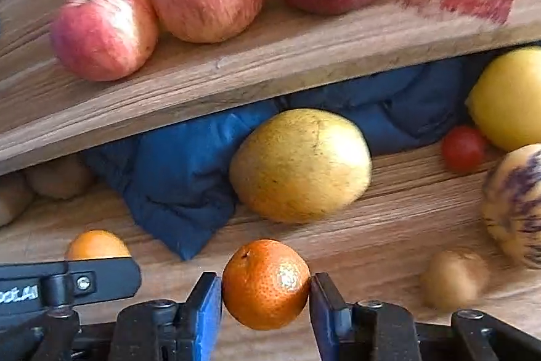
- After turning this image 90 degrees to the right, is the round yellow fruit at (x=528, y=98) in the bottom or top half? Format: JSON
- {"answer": "bottom"}
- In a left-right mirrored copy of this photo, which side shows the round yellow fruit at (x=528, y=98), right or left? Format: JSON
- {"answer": "left"}
